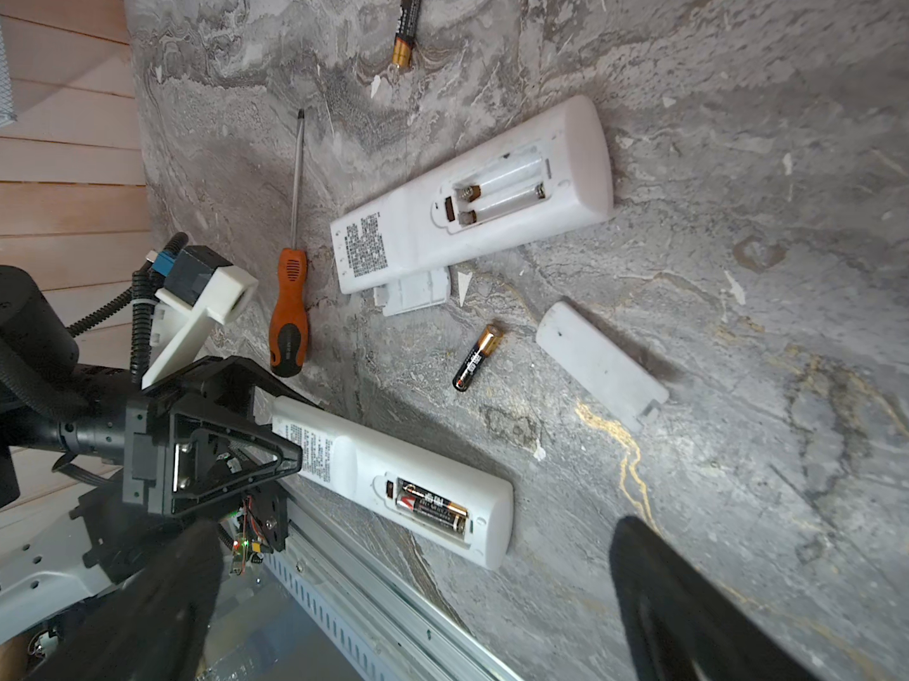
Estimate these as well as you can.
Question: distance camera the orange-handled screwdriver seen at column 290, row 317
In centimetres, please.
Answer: 34.3

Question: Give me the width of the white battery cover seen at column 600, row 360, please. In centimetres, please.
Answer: 2.4

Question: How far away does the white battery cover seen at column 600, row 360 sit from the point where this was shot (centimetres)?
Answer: 19.0

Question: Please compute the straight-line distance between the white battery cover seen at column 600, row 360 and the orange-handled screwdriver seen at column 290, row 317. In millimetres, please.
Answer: 239

